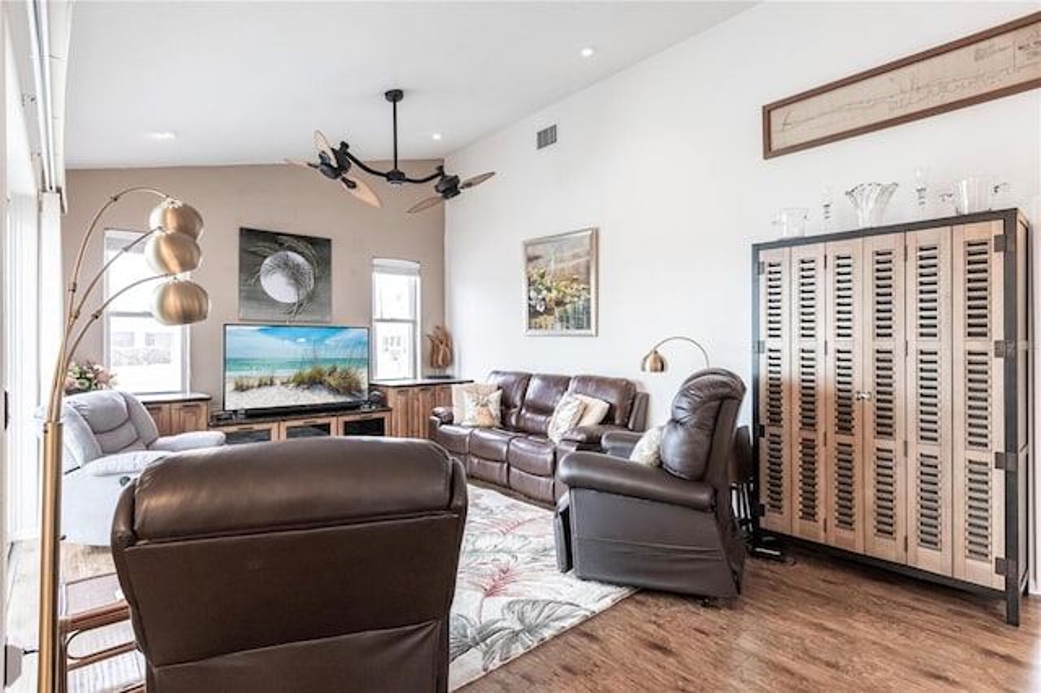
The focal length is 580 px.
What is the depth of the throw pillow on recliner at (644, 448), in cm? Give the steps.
Edge pixels: (655, 426), (655, 467)
True span ≈ 21.9 cm
Span in pixels = 467 - 426 = 41 px
Depth = focal length × true span / span in pixels = 580 × 21.9 / 41 = 309.8 cm
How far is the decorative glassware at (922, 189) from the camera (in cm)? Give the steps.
Edge pixels: (921, 168), (921, 216)
True span ≈ 27.6 cm
Span in pixels = 216 - 168 = 48 px
Depth = focal length × true span / span in pixels = 580 × 27.6 / 48 = 333.5 cm
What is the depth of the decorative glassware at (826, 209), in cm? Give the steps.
Edge pixels: (826, 187), (826, 231)
True span ≈ 28.4 cm
Span in pixels = 231 - 187 = 44 px
Depth = focal length × true span / span in pixels = 580 × 28.4 / 44 = 374.4 cm
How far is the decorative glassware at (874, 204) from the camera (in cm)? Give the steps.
Edge pixels: (845, 192), (896, 191)
True span ≈ 28.8 cm
Span in pixels = √((896 - 845)² + (192 - 191)²) = 51 px
Depth = focal length × true span / span in pixels = 580 × 28.8 / 51 = 327.5 cm
